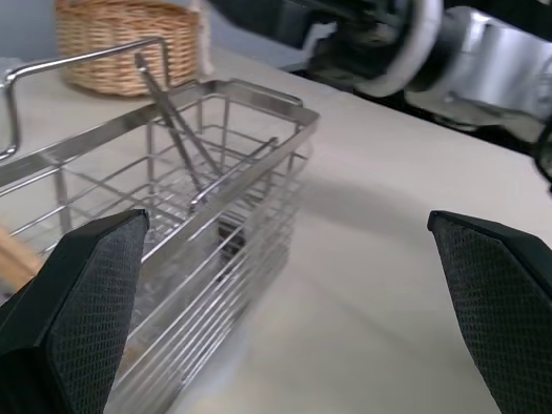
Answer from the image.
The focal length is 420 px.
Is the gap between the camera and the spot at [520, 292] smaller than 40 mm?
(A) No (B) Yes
A
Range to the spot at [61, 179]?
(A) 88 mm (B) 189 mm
B
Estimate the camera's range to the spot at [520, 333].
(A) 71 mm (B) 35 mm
A
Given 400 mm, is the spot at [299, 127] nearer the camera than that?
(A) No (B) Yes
B
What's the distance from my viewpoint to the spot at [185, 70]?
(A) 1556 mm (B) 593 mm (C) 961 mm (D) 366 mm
B
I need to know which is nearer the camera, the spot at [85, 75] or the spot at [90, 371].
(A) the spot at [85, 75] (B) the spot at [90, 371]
B
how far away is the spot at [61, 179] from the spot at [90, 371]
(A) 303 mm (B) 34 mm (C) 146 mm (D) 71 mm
C
